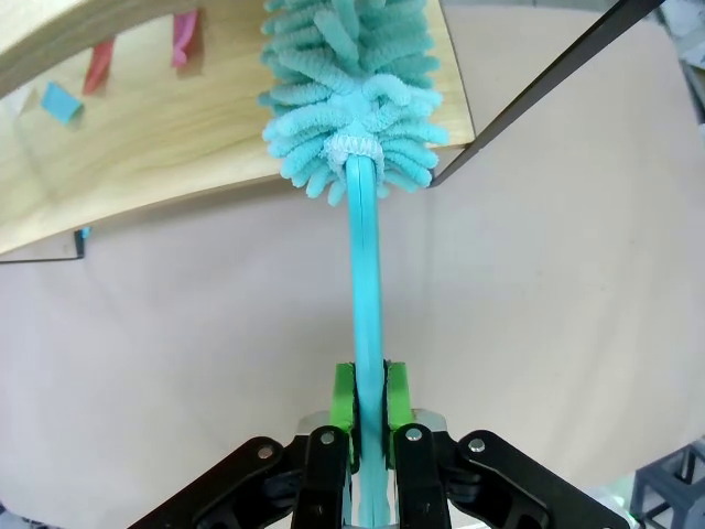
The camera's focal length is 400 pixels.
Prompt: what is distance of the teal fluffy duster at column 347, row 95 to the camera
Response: 0.12 m

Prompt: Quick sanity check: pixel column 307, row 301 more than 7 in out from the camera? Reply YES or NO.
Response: YES

